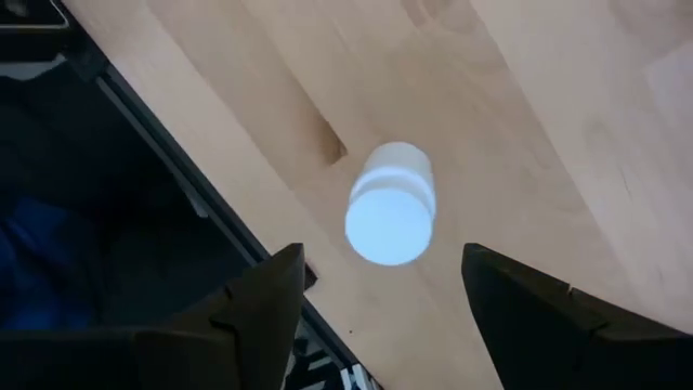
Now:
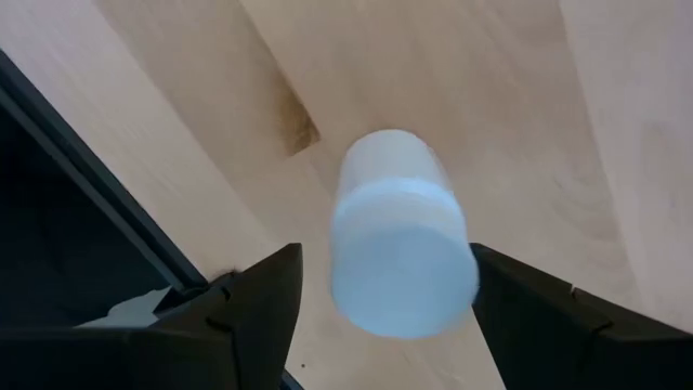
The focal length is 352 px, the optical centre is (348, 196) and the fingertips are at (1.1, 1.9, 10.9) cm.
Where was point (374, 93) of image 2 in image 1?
[381, 118]
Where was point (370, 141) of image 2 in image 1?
[380, 150]
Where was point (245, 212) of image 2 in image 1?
[300, 209]
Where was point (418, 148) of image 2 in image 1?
[412, 152]
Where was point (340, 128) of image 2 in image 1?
[361, 144]
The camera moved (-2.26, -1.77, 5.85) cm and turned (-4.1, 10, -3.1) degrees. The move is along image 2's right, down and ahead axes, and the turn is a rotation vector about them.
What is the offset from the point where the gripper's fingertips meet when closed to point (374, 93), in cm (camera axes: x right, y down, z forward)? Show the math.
Match in image 1: (381, 118)
Lens distortion: small
With the camera's turn undone = (381, 118) rotated by (4.1, -10, 3.1) degrees = (324, 92)
Parallax in x = 324 − 374 = -50 px
Pixels from centre = 324 − 348 = -24 px
Depth = (focal length × move right − pixels from centre × move ahead) ÷ parallax = (352 × (-2.26) − (-24) × 5.85) ÷ (-50) = (-795.52 − (-140.4)) ÷ (-50) = -655.12 ÷ (-50) = 13.1 cm
Right of the camera = (x − centre x) × depth ÷ focal length = (374 − 348) × 13.1 ÷ 352 = 1.0 cm
Down from the camera = (y − centre y) × depth ÷ focal length = (93 − 196) × 13.1 ÷ 352 = -3.8 cm
From the fingertips = (right, down, depth) − fingertips = (1.0, -3.8, 13.1) − (1.1, 1.9, 10.9) = (-0.1, -5.7, 2.2) cm
Between the fingers? no
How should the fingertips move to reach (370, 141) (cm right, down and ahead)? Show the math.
Match in image 1: (380, 150)
Lens distortion: small
With the camera's turn undone = (380, 150) rotated by (4.1, -10, 3.1) degrees = (322, 124)
Parallax in x = 322 − 370 = -48 px
Pixels from centre = 322 − 348 = -26 px
Depth = (focal length × move right − pixels from centre × move ahead) ÷ parallax = (352 × (-2.26) − (-26) × 5.85) ÷ (-48) = (-795.52 − (-152.1)) ÷ (-48) = -643.42 ÷ (-48) = 13.4 cm
Right of the camera = (x − centre x) × depth ÷ focal length = (370 − 348) × 13.4 ÷ 352 = 0.8 cm
Down from the camera = (y − centre y) × depth ÷ focal length = (141 − 196) × 13.4 ÷ 352 = -2.1 cm
From the fingertips = (right, down, depth) − fingertips = (0.8, -2.1, 13.4) − (1.1, 1.9, 10.9) = (-0.3, -4.0, 2.5) cm
Between the fingers? no
